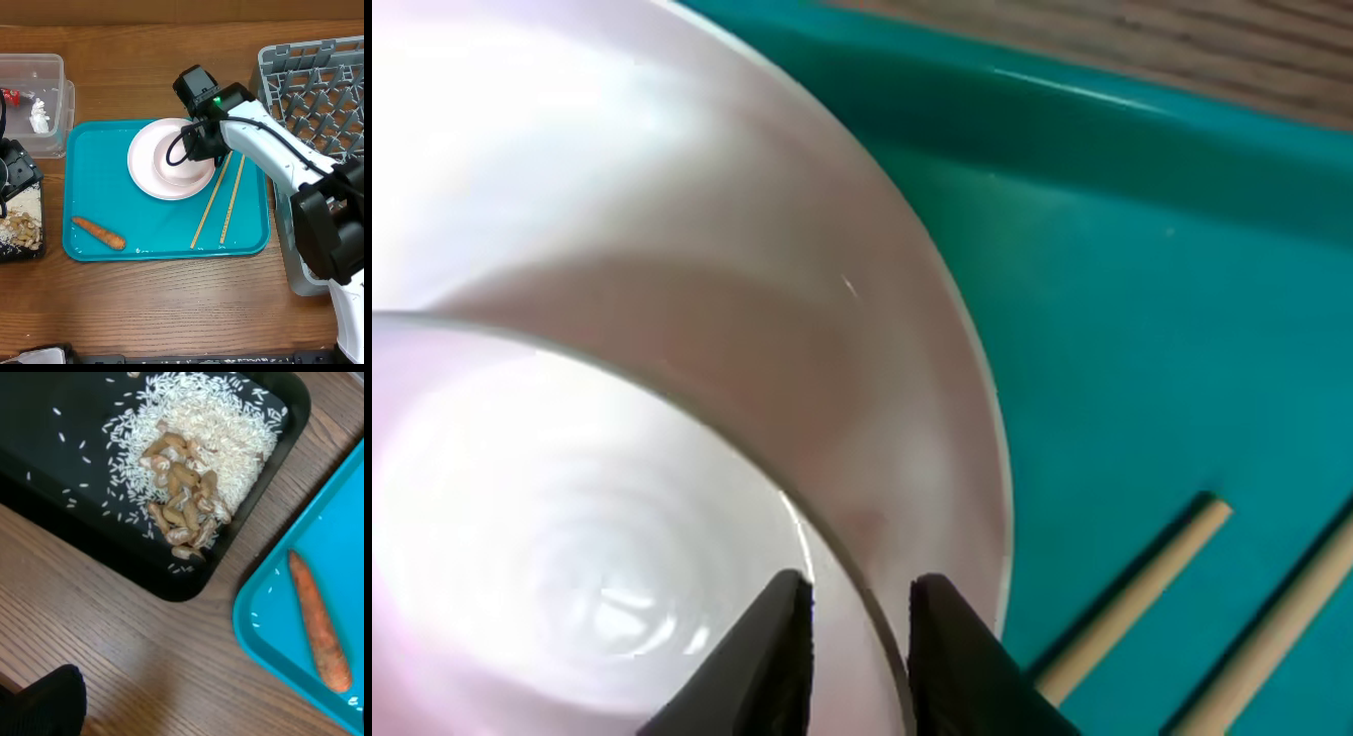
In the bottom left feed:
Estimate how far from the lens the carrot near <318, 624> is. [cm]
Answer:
30.3
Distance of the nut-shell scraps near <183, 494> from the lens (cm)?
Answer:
30.6
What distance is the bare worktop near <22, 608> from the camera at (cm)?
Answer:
36.2
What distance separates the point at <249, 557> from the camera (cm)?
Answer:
32.4
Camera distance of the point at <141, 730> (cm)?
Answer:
37.0
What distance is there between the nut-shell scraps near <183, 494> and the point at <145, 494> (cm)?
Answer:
3.5
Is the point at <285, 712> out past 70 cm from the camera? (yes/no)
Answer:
no
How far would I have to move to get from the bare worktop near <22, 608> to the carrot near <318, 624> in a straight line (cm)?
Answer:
25.6
